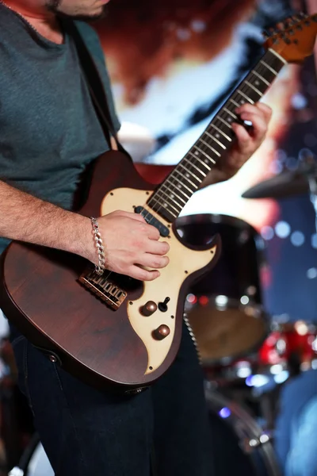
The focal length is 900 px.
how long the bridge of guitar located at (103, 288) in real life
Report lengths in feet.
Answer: 0.3 ft
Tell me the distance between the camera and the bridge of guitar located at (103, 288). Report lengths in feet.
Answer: 5.1 ft
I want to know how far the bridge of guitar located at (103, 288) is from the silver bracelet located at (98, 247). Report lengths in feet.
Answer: 0.3 ft
